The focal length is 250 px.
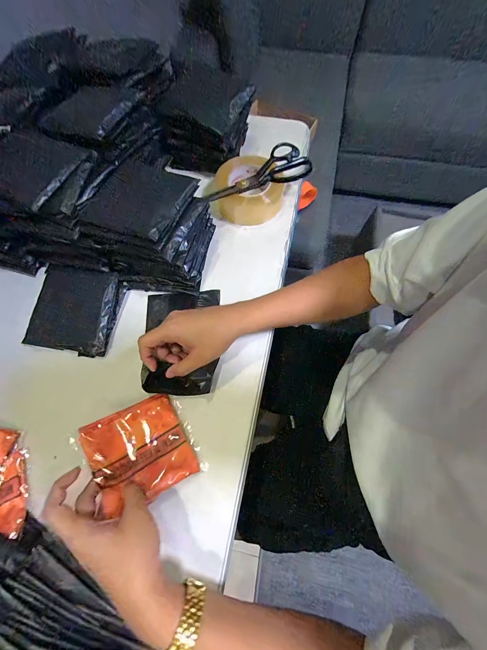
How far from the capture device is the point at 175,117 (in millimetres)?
469

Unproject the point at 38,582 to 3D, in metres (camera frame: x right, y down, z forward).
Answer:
(-0.228, 0.286, 0.273)

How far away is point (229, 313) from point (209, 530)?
0.963ft

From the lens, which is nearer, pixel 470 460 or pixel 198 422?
pixel 470 460

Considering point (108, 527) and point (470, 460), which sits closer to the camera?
point (470, 460)

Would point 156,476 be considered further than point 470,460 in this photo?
Yes

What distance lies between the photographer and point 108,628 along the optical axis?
267 millimetres

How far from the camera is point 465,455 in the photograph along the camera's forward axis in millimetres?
222

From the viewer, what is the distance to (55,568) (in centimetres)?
28.4

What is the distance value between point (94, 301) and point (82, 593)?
389 millimetres

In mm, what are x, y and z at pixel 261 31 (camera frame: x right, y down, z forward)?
(23, -380, 340)

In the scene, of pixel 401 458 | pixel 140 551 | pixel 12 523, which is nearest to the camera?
pixel 140 551

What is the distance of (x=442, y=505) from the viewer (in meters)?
0.24

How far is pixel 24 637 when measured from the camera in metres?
0.25

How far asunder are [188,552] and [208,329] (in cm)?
28.9

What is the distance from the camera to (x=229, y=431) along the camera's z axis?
385mm

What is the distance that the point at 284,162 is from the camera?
0.48 m

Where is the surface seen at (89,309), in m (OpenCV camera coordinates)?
(-0.267, -0.025, 0.441)

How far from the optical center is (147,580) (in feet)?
0.80

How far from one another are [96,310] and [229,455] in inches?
12.91

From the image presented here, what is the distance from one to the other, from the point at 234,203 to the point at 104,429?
432mm

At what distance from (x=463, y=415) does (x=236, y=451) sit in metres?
0.28

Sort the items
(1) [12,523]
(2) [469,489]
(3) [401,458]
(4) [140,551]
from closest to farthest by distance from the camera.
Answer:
1. (2) [469,489]
2. (4) [140,551]
3. (3) [401,458]
4. (1) [12,523]
